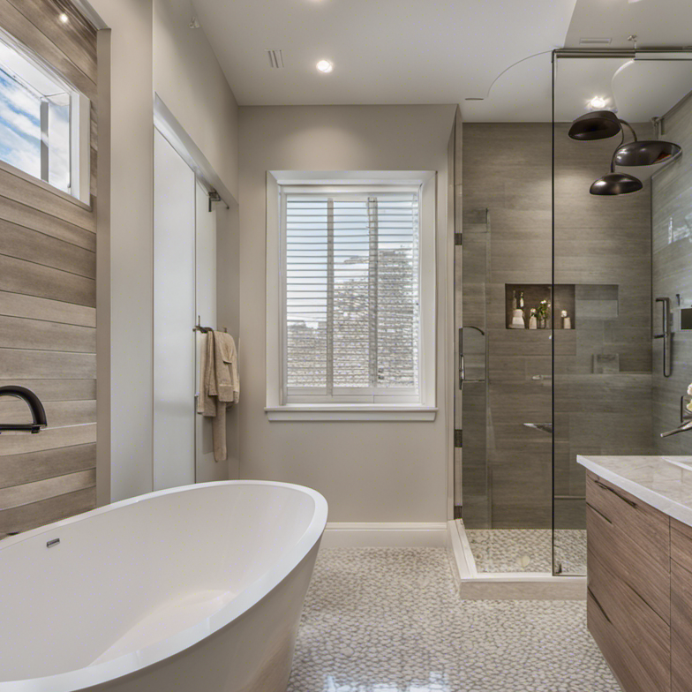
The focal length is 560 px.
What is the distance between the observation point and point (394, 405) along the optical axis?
366 centimetres

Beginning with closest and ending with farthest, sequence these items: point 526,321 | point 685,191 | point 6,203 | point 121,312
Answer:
point 6,203, point 121,312, point 685,191, point 526,321

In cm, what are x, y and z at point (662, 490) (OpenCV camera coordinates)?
(89, 41, 153)

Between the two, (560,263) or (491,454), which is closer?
(560,263)

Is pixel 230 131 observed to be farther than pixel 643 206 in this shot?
Yes

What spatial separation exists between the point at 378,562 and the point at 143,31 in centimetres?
281

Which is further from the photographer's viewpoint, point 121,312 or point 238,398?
point 238,398

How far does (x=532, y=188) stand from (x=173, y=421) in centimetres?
237

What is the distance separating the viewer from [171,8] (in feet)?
8.19

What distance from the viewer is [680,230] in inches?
99.2

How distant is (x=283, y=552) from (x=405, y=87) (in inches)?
106

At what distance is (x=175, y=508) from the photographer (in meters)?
2.14

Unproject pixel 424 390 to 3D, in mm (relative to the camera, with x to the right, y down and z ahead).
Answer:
(518, 295, 3657)

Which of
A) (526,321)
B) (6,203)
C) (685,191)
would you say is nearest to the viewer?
(6,203)

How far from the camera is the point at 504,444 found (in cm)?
328

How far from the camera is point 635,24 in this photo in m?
2.42

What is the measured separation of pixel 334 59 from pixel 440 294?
4.87 ft

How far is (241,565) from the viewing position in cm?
226

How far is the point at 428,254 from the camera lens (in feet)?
12.1

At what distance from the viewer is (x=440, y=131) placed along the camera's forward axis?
11.7 ft

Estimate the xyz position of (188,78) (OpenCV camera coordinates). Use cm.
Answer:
(-74, -126, 269)

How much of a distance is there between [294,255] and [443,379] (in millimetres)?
1287

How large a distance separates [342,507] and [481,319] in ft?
4.81
